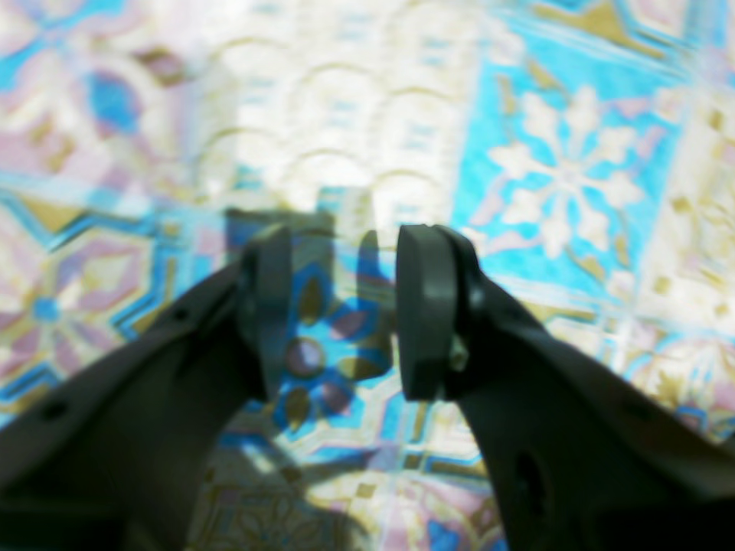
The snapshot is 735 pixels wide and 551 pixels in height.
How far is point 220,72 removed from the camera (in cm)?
13.4

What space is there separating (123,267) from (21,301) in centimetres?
3.6

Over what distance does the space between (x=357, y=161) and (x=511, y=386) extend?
0.313 feet

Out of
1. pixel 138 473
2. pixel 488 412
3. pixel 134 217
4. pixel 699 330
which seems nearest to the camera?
pixel 138 473

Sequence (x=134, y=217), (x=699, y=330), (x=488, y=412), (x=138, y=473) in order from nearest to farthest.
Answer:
(x=138, y=473) < (x=488, y=412) < (x=134, y=217) < (x=699, y=330)

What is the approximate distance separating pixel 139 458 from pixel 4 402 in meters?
0.124

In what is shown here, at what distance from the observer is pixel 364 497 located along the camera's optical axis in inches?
6.78

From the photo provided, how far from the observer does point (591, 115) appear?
0.156m

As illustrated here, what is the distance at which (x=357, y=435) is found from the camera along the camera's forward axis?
0.545 ft

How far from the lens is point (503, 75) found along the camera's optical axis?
0.148 metres

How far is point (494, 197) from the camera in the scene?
15.6cm

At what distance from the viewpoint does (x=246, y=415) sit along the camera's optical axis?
6.25 inches

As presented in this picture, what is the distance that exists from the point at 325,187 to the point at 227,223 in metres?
0.036

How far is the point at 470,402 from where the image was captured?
96mm

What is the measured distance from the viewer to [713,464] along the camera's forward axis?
51 millimetres

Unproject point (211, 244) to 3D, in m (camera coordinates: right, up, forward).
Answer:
(-0.054, 0.011, 0.144)

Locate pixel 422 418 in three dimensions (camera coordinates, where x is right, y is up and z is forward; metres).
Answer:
(0.022, -0.058, 0.169)

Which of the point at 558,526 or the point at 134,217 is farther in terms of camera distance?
the point at 134,217

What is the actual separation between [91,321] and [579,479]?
15.2 cm

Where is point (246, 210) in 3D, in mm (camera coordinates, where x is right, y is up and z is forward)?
(-42, 22, 144)

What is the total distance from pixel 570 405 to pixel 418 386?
3.9cm

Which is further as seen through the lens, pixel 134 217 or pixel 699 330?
pixel 699 330

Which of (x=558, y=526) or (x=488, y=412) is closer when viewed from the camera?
(x=558, y=526)
